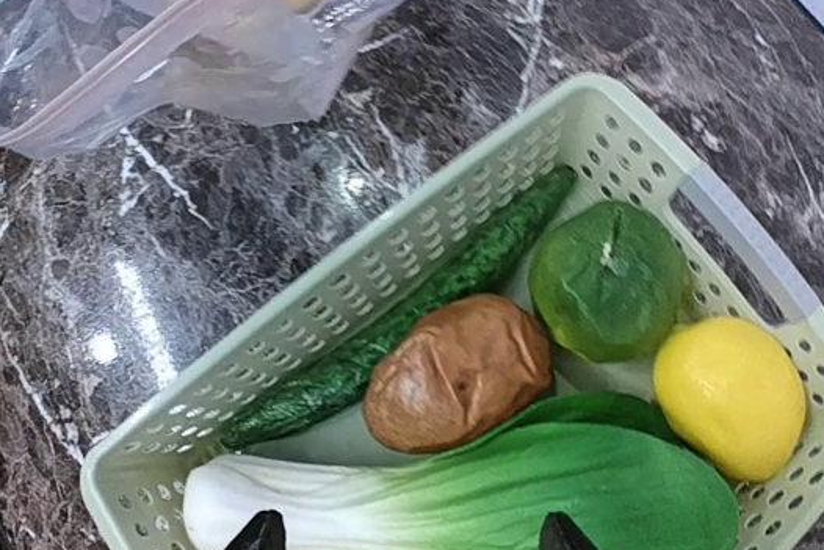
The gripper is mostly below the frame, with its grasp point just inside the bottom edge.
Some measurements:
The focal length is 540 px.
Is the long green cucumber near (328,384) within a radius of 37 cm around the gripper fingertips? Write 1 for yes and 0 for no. 1
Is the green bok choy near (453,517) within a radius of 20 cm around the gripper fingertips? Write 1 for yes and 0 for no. 1
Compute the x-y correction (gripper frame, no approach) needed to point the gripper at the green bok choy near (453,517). right by 1.6 cm and down by 8.0 cm
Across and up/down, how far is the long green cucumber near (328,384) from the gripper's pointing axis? left by 4.0 cm and down by 6.9 cm
